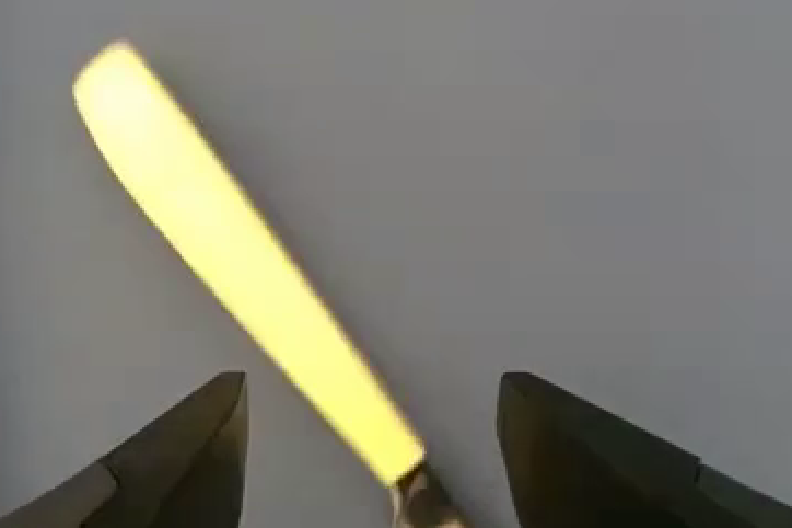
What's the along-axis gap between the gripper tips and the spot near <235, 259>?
Looks like 4.6 cm.
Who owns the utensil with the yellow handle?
The photo can't tell us who owns it.
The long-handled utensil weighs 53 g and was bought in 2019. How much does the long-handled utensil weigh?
The long-handled utensil weighs 53 g.
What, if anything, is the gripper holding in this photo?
The gripper doesn't appear to be holding anything.
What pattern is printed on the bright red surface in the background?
The surface is plain grey, not red.
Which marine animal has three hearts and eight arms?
An octopus
